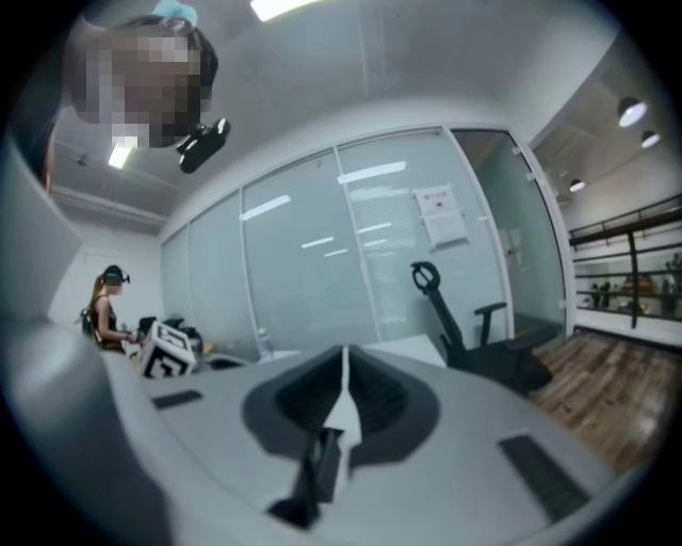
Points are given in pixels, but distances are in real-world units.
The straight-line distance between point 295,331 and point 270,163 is 1.71 metres.
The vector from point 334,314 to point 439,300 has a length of 0.77 metres.
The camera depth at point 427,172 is 1.13 metres.
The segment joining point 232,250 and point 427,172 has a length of 1.98 metres.
